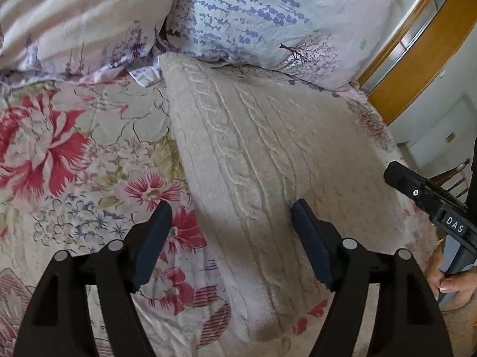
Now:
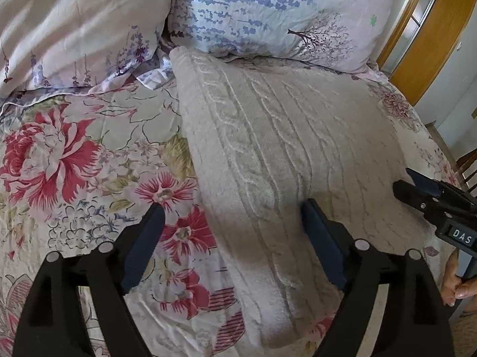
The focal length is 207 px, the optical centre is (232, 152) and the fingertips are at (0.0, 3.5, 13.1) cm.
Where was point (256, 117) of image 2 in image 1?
[244, 126]
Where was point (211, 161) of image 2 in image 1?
[202, 164]
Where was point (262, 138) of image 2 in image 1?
[249, 144]
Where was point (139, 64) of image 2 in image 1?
[133, 59]
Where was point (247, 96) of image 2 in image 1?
[236, 106]
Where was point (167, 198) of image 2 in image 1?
[156, 198]
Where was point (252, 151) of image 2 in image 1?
[241, 155]
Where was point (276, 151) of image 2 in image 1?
[261, 156]
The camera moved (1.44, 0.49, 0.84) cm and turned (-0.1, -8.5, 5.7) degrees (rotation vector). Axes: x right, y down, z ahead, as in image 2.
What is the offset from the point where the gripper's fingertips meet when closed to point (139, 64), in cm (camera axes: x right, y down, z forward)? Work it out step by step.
Same point in image 1: (133, 59)
Lens distortion: too large to triangulate
Depth by eye ~ 19.0 cm
Right of the camera ~ -9.9 cm
Down from the camera ~ -9.4 cm
From the fingertips = (right, down, depth) - fingertips = (-9.9, -9.4, 19.0) - (0.0, 3.5, 13.1) = (-9.9, -12.9, 5.9) cm
Would closing now pinch that exact spot? no
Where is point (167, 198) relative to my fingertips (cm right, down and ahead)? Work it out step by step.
Same point in image 1: (156, 198)
Lens distortion: small
Corrected for the turn = (156, 198) rotated by (0.1, 8.5, -5.7) degrees = (194, 201)
Disparity in x = 194 - 167 = 27 px
Pixels from centre = 194 - 232 = -38 px
Depth = (focal length * move right - pixels from centre * move ahead) / disparity = (207 * 1.44 - (-38) * 0.84) / 27 = (298.08 - (-31.92)) / 27 = 330 / 27 = 12.2 cm
Right of the camera ~ -4.0 cm
Down from the camera ~ 2.8 cm
From the fingertips = (right, down, depth) - fingertips = (-4.0, 2.8, 12.2) - (0.0, 3.5, 13.1) = (-4.0, -0.7, -0.9) cm
Would closing now pinch that exact spot? maybe
